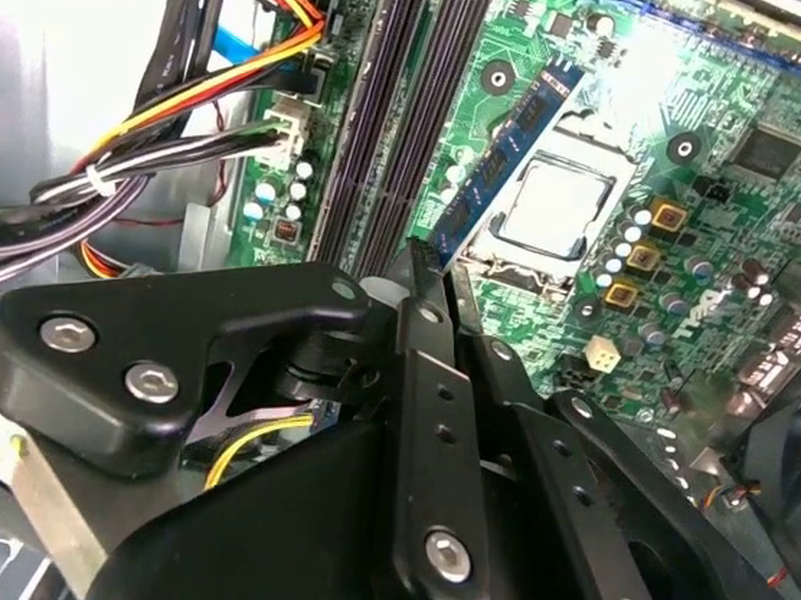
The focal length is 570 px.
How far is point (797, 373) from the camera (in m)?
0.201
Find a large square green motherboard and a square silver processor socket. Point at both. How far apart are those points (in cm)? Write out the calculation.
Large square green motherboard: pixel (705, 108), depth ≈ 20.3 cm
Square silver processor socket: pixel (553, 200), depth ≈ 21.8 cm
Gap in the image plane ≈ 5.9 cm
Depth gap = 21.8 - 20.3 = 1.5 cm
Distance = sqrt(gap in the image plane^2 + depth gap^2) = sqrt(5.9^2 + 1.5^2) = 6.1 cm
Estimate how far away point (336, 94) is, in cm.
20.7
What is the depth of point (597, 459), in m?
0.106
